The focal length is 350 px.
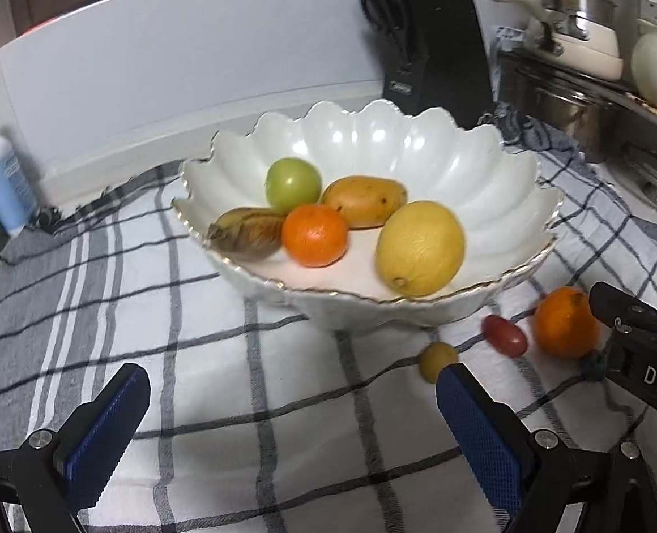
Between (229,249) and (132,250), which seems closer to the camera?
(229,249)

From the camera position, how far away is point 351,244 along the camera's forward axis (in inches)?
10.34

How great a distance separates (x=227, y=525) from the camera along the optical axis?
0.124 m

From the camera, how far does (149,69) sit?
0.344 meters

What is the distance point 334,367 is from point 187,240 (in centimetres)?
18.0

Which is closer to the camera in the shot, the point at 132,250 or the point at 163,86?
the point at 132,250

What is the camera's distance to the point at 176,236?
0.966 ft

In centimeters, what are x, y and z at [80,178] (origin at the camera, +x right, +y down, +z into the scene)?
(-33.1, -12.1, 37.0)

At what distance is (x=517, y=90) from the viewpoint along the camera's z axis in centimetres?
44.9

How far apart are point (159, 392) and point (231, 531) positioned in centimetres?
9.4

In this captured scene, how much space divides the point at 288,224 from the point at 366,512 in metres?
0.180

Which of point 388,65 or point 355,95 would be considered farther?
point 355,95

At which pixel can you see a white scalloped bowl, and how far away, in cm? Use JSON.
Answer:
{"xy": [495, 166], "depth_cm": 28.1}

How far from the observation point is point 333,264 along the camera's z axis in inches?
9.75

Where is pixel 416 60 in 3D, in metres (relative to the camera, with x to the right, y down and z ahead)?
(0.115, -0.254, 0.368)

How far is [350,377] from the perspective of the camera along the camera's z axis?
189mm

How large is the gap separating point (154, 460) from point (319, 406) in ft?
0.313

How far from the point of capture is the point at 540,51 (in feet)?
1.237
